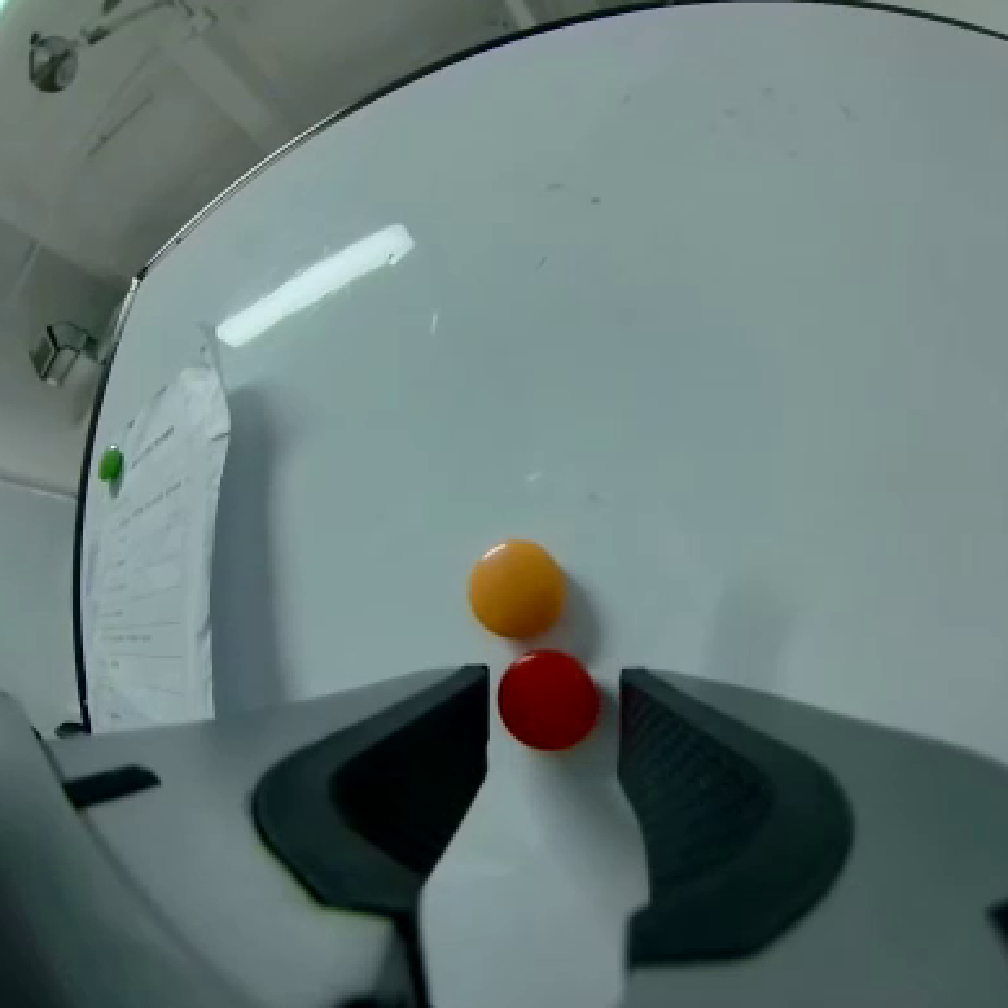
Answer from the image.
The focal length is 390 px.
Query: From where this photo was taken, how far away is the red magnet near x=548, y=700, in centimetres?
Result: 9.5 cm
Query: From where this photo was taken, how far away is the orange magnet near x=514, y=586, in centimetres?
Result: 10.8 cm
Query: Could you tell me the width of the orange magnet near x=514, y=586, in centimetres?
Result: 2.8 cm
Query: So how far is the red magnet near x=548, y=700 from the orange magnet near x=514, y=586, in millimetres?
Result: 32 mm
